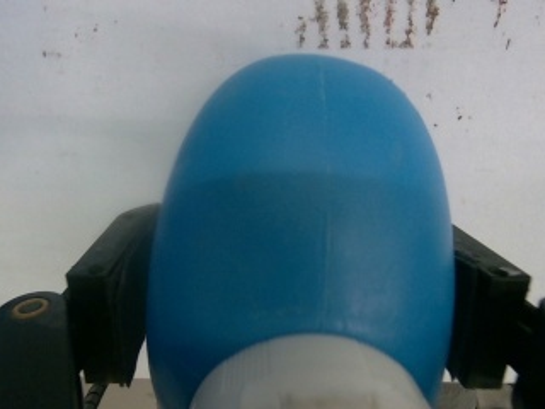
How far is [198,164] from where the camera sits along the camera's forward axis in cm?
7.5

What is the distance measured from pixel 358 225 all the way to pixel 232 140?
0.029 m

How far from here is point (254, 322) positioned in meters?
0.063

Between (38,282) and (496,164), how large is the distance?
0.294 m

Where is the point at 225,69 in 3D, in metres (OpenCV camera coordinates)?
(-0.025, -0.073, 0.197)

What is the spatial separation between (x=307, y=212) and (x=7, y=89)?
0.208 meters

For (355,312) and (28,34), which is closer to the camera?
(355,312)

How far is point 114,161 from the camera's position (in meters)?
0.209

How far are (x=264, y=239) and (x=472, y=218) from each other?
0.207 m

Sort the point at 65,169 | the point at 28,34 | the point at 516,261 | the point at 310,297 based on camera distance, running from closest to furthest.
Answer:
the point at 310,297 → the point at 28,34 → the point at 65,169 → the point at 516,261

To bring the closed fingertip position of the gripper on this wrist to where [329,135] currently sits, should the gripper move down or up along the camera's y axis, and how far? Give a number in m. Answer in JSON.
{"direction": "up", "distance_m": 0.021}

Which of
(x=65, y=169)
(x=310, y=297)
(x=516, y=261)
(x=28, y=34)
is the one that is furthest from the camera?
(x=516, y=261)

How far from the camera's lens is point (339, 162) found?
72 mm

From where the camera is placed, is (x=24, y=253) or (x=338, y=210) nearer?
(x=338, y=210)

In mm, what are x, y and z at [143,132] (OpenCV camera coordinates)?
(-73, -41, 205)

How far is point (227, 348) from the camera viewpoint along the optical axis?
0.062 metres

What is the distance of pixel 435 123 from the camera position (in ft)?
0.700

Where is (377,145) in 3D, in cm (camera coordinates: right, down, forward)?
(2.1, -1.2, 7.6)

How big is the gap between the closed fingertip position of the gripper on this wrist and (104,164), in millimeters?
140

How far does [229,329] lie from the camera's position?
2.48 inches

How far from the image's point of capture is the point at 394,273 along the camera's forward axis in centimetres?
6.9

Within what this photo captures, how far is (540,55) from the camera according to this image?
20.6 cm

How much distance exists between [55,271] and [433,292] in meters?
0.236

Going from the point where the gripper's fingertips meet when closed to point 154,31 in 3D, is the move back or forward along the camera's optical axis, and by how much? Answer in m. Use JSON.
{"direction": "forward", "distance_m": 0.074}

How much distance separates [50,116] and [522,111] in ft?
0.862

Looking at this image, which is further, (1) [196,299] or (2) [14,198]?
(2) [14,198]

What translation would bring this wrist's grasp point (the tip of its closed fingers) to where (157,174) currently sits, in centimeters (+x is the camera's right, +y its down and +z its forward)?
(-6.7, -2.5, 10.0)
